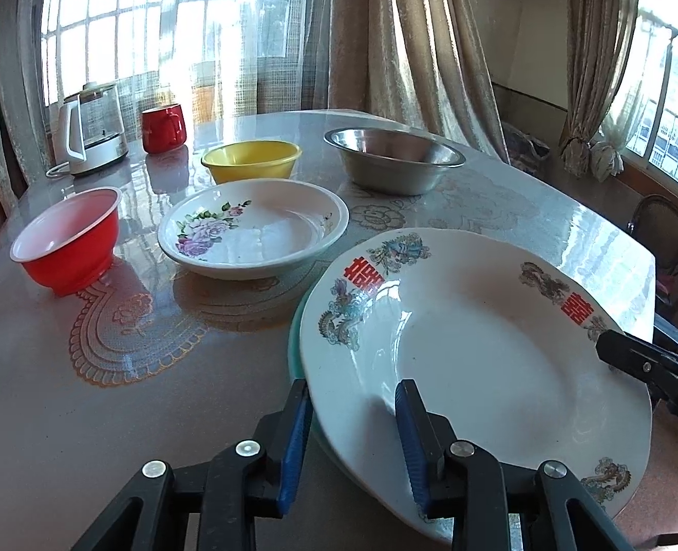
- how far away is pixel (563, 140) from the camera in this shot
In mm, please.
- 1615mm
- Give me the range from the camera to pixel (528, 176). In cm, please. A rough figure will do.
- 56cm
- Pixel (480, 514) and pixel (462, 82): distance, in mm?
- 1481mm
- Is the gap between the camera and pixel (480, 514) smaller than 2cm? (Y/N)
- N
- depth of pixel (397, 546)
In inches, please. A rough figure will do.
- 4in
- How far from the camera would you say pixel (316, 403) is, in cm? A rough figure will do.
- 10cm
